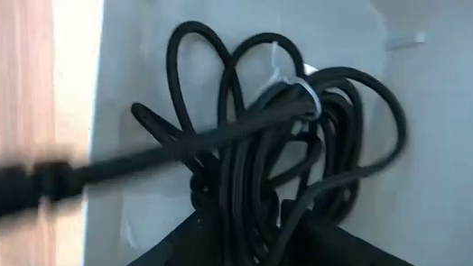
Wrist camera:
With depth held fixed, what translation aligns the gripper with the white bin at x=341, y=30?
1) 0.05 m to the right; 0.07 m up
2) 0.05 m to the left; 0.07 m down
3) 0.05 m to the right; 0.07 m down
4) 0.05 m to the left; 0.07 m up
Answer:
1) 0.05 m to the right; 0.07 m up
Robot, how far forward along the gripper's axis is the white bin at x=341, y=30 from your fingertips?
1) 0.07 m
2) 0.13 m
Answer:
1) 0.07 m
